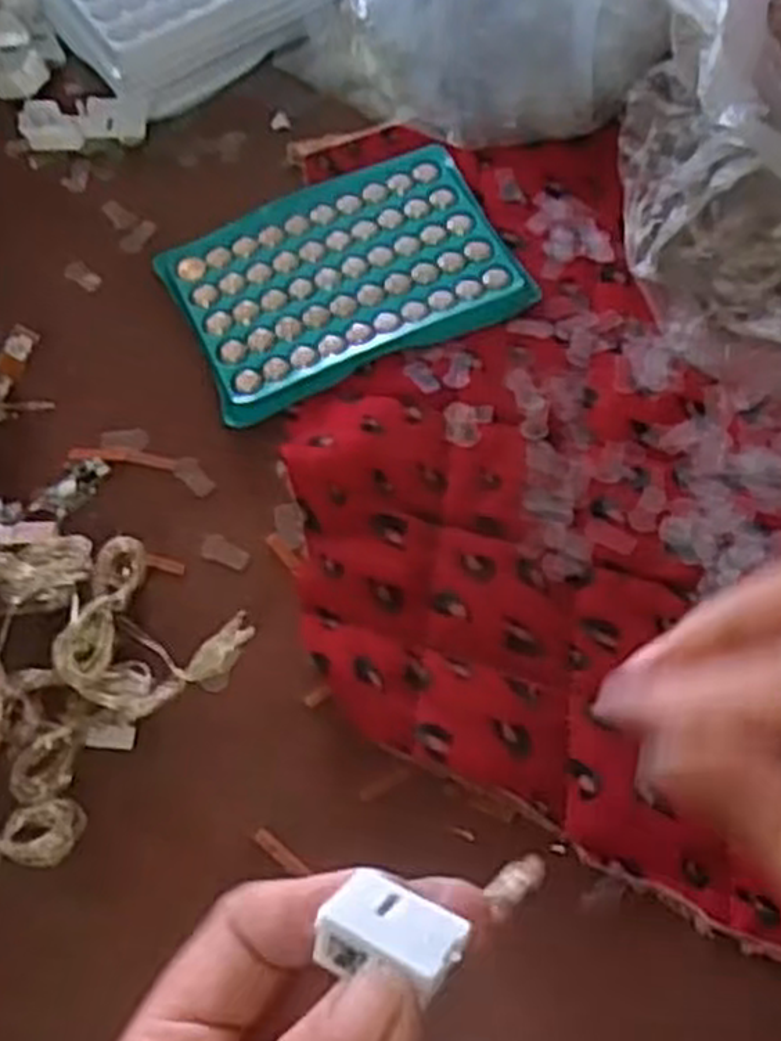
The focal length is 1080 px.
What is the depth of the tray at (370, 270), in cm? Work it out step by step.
Opposite edges: (196, 342), (490, 222)
True size ≈ 12.6 cm
Size in pixels = √((490 - 196)² + (342 - 222)²) = 318 px
Depth = focal length × true size / size in pixels = 1080 × 12.6 / 318 = 42.8 cm
